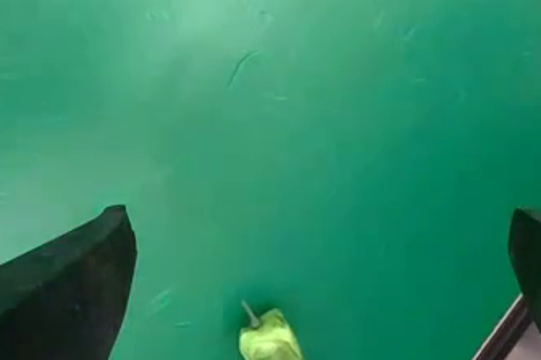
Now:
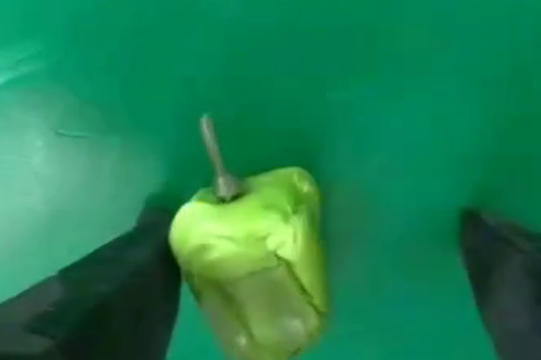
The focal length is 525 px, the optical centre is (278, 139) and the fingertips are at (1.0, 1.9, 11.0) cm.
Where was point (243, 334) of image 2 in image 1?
out of view
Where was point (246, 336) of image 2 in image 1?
out of view
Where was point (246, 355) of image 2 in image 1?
out of view
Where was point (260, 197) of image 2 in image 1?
[269, 323]
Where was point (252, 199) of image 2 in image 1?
[266, 324]
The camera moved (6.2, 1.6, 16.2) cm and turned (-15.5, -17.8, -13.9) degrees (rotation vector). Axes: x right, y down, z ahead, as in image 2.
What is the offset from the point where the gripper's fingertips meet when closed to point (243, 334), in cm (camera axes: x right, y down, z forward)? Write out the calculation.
Match in image 1: out of view, so can't triangulate
Estimated depth ≈ 9.3 cm
Right of the camera = (x - centre x) * depth / focal length = (243 - 278) * 9.3 / 525 = -0.6 cm
Down from the camera = (y - centre y) * depth / focal length = (334 - 139) * 9.3 / 525 = 3.5 cm
From the fingertips = (right, down, depth) - fingertips = (-0.6, 3.5, 9.3) - (1.0, 1.9, 11.0) = (-1.6, 1.6, -1.7) cm
Between the fingers? yes
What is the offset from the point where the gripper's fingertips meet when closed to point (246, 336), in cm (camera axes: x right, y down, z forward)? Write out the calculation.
Match in image 1: out of view, so can't triangulate
Estimated depth ≈ 9.3 cm
Right of the camera = (x - centre x) * depth / focal length = (246 - 278) * 9.3 / 525 = -0.6 cm
Down from the camera = (y - centre y) * depth / focal length = (336 - 139) * 9.3 / 525 = 3.5 cm
From the fingertips = (right, down, depth) - fingertips = (-0.6, 3.5, 9.3) - (1.0, 1.9, 11.0) = (-1.6, 1.6, -1.7) cm
Between the fingers? yes
